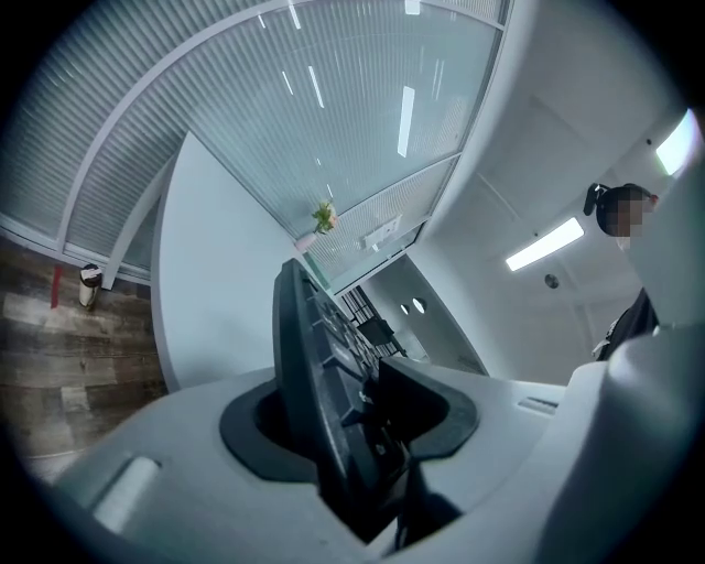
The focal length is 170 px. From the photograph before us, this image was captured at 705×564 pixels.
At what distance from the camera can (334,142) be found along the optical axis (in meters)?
0.632

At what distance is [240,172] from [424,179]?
4.677 feet

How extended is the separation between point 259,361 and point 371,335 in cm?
280.2

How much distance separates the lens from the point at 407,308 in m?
4.101

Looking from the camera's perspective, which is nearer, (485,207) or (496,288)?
(485,207)

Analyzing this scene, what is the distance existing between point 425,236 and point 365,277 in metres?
1.336

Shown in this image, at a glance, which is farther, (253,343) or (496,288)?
(496,288)

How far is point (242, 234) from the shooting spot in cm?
35.5

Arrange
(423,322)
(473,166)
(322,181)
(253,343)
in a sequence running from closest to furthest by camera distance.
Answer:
(253,343) → (322,181) → (473,166) → (423,322)

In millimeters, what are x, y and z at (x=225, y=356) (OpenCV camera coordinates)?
(-130, 77, 137)

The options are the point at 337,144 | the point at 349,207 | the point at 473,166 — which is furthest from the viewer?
the point at 473,166

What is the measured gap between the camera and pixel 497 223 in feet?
6.285

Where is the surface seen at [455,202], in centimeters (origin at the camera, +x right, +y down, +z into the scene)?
(159.1, -122.8, 219.1)

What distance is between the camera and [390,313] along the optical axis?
411.3 centimetres

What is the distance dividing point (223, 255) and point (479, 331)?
3796mm

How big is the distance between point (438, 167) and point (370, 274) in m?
2.052

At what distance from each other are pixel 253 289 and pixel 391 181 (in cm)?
121.9

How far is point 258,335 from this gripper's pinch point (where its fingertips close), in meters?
0.174

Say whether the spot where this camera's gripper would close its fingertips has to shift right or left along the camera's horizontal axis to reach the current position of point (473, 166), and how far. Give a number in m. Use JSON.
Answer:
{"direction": "right", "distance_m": 1.450}

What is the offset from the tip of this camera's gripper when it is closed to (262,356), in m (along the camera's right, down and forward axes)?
(-0.124, 0.044, 0.081)

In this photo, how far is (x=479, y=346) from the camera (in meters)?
2.649

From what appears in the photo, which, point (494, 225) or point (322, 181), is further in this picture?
point (494, 225)

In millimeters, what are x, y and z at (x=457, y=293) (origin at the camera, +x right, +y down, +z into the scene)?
(2001, 231, 2856)

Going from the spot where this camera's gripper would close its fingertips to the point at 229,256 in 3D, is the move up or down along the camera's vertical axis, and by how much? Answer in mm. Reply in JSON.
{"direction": "up", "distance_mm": 98}

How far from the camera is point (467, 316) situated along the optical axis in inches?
109.36

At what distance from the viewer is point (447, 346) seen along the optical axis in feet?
12.876

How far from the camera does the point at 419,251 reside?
299.4 cm
